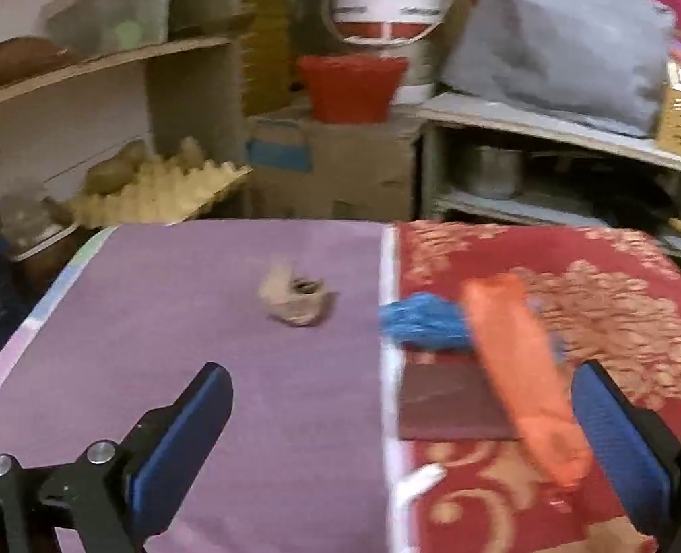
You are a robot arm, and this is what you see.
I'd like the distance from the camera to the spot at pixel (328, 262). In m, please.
0.403
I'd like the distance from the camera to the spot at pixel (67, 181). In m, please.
0.676
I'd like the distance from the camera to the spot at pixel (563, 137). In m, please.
0.631
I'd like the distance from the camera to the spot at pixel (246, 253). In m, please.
0.421
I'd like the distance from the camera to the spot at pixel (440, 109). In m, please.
0.724
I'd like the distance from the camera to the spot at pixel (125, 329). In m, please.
0.334
